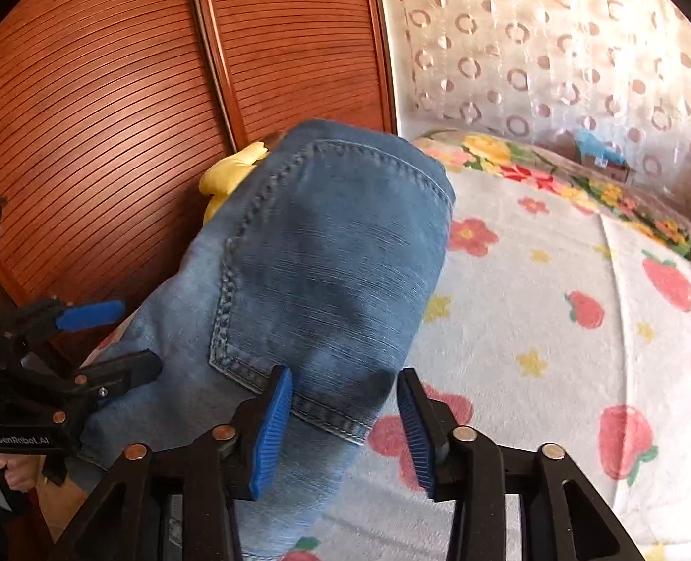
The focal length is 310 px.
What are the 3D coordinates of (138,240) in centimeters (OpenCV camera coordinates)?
(-46.6, -9.7, 57.6)

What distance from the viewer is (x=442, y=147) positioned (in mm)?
1064

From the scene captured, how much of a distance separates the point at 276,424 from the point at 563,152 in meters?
2.009

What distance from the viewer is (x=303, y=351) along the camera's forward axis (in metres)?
0.130

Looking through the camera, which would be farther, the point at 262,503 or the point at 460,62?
the point at 460,62

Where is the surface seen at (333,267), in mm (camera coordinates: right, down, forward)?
(-6, -6, 140)

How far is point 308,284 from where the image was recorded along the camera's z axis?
14.0cm

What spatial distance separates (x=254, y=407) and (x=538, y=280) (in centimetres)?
24.5

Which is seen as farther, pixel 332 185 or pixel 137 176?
pixel 137 176

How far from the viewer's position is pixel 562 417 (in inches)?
5.73

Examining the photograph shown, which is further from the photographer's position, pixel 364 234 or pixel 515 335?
pixel 515 335

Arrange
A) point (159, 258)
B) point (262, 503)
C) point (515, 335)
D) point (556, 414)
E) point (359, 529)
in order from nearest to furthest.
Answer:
point (262, 503) < point (359, 529) < point (556, 414) < point (515, 335) < point (159, 258)

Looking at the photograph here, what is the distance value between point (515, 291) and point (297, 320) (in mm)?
185

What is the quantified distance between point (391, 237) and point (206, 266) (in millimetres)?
99

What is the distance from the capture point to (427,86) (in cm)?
168.1

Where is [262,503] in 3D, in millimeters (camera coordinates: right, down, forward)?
(-36, 95, 103)

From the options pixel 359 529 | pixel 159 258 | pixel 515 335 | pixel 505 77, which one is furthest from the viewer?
pixel 505 77

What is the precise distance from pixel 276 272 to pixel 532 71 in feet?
6.307

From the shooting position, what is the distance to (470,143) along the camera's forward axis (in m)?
1.069

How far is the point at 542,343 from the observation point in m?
0.187

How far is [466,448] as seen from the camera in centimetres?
6.8

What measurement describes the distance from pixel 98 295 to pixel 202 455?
69.5 cm

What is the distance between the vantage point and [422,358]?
0.647ft
